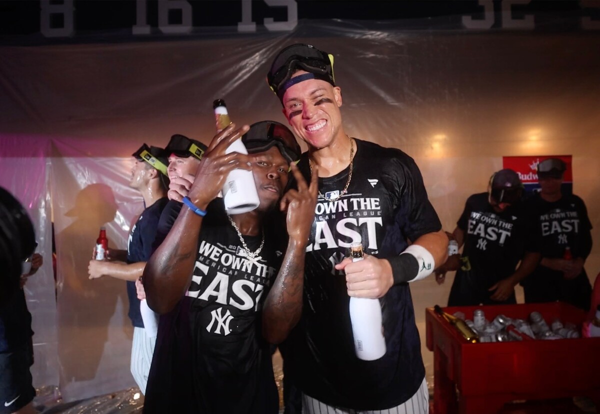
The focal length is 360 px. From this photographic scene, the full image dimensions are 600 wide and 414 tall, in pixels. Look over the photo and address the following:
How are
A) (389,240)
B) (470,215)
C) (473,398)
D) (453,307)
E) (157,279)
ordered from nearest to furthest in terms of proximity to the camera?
1. (157,279)
2. (389,240)
3. (473,398)
4. (453,307)
5. (470,215)

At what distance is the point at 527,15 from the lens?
10.0 feet

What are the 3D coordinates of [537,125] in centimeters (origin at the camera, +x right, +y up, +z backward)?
(207, 71, -313)

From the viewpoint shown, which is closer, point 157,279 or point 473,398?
point 157,279

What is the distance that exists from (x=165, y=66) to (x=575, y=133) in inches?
142

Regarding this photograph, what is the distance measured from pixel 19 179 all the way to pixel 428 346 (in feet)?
11.9

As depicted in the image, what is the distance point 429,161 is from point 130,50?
275cm

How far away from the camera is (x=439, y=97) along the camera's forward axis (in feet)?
10.1

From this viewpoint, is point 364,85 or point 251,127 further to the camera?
point 364,85

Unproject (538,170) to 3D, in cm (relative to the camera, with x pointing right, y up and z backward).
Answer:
(213, 33, -322)

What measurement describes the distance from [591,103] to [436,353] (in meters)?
2.56

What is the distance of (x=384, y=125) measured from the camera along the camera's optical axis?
309 centimetres

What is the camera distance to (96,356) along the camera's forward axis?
3299 millimetres

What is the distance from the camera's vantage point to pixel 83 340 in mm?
3273

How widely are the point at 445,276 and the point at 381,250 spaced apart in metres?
1.87

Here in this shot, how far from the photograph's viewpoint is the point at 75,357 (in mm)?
3270

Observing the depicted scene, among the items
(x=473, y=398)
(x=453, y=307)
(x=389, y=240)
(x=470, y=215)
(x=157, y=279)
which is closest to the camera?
(x=157, y=279)

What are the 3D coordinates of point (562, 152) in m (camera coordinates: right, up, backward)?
(2.31, 0.48, -3.17)

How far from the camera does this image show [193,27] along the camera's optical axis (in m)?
3.09

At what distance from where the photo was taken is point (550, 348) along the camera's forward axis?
1973 mm

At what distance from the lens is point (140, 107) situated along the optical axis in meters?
3.11

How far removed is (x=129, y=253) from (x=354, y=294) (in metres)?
2.08

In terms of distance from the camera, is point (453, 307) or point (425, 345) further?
point (425, 345)
